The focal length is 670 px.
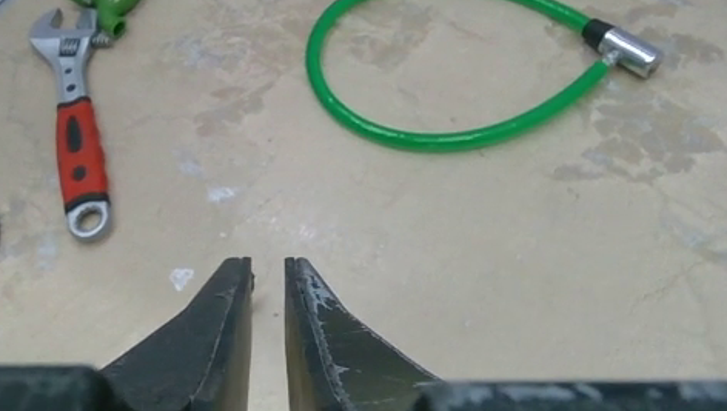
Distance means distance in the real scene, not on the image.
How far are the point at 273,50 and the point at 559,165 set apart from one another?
0.25m

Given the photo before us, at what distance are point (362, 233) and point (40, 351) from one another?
0.23m

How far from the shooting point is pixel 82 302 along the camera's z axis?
448 mm

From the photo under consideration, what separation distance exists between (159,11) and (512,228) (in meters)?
0.37

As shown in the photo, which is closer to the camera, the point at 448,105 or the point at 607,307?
the point at 607,307

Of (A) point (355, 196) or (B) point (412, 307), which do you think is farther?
(A) point (355, 196)

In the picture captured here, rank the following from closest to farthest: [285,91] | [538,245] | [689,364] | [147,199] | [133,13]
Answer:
[689,364], [538,245], [147,199], [285,91], [133,13]

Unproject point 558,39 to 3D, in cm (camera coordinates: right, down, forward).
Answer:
(15.2, -13.2, 54.4)

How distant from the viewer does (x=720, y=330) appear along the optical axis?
0.42m

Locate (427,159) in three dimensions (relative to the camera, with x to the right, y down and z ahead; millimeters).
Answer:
(44, -34, 493)

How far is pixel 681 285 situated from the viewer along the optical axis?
1.436ft

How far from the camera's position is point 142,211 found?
0.48 m

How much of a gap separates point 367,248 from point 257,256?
2.95 inches

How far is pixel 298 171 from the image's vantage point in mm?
493

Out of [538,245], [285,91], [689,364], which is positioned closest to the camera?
[689,364]

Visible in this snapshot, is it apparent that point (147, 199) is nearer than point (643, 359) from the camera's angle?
No

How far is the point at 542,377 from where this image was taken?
1.354ft

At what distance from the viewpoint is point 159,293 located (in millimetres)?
450

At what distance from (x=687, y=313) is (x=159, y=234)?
1.127 ft

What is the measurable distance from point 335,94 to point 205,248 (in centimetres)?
16.0

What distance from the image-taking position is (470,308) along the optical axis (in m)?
0.44

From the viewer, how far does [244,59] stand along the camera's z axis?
55.3cm

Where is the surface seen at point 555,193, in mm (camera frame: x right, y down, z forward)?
(127, -9, 474)
